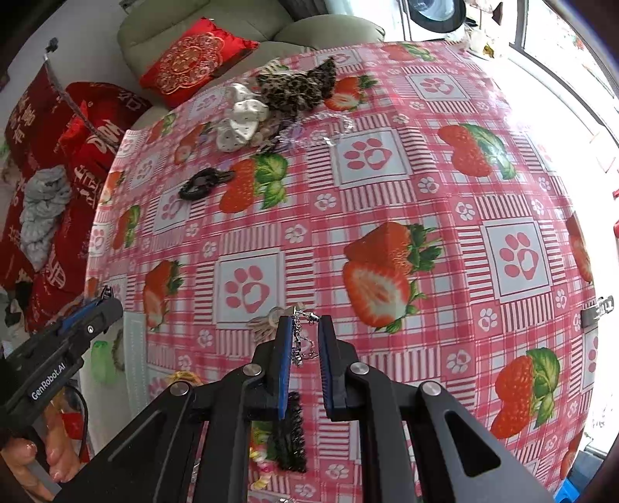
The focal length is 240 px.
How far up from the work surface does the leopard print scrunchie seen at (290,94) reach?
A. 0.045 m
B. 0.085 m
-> A
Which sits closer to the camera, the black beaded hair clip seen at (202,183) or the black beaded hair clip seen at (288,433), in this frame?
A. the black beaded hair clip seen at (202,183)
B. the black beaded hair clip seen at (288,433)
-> B
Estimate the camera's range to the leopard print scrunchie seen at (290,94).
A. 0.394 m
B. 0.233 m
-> B
